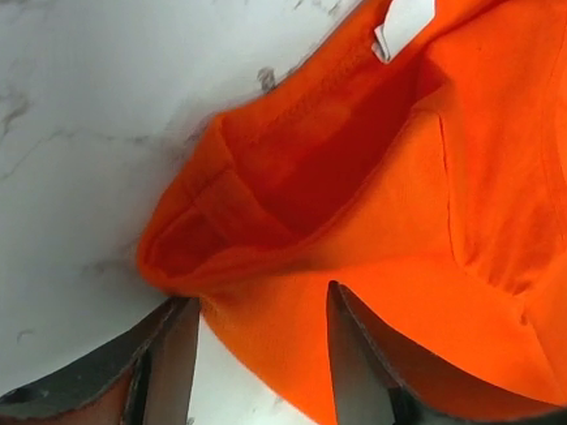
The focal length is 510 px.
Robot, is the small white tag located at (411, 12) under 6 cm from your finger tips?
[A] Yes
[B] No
B
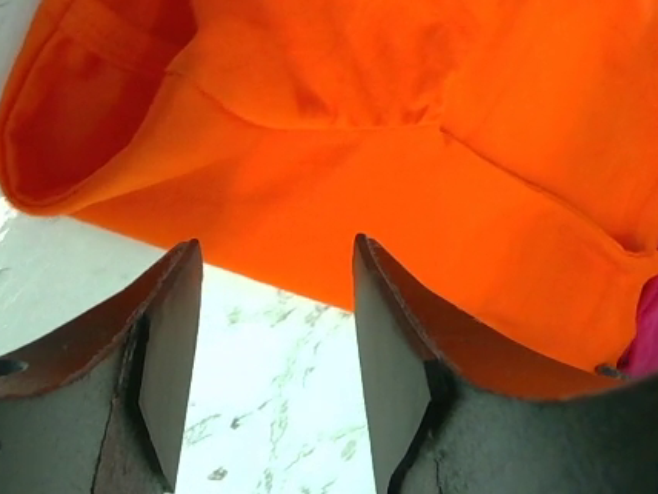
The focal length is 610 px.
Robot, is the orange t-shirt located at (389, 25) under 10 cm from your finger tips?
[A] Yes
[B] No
B
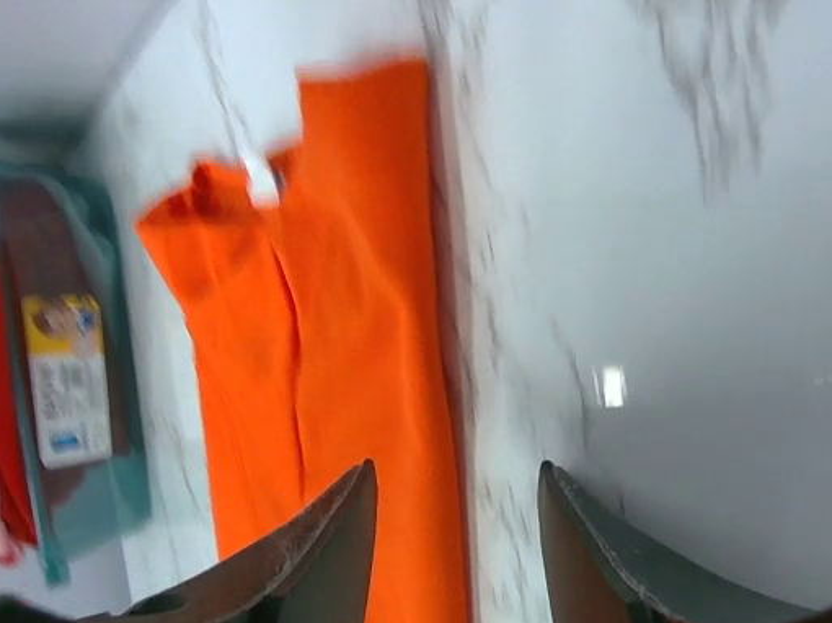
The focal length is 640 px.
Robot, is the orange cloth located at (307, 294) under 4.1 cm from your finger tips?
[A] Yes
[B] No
B
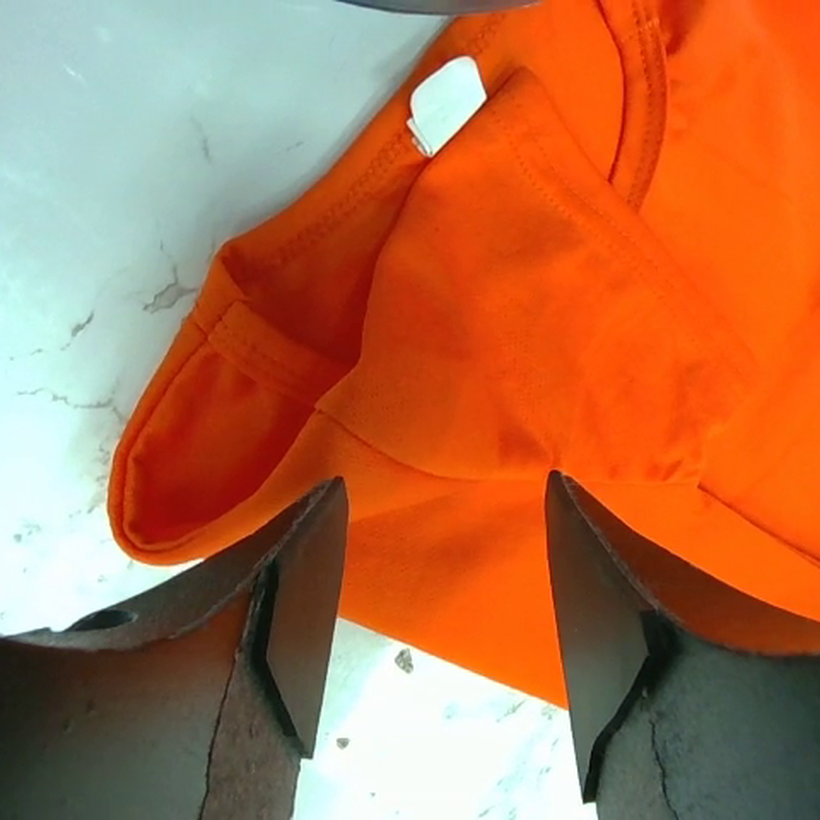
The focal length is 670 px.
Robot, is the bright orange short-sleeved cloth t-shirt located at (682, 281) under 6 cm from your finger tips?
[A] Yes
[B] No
B
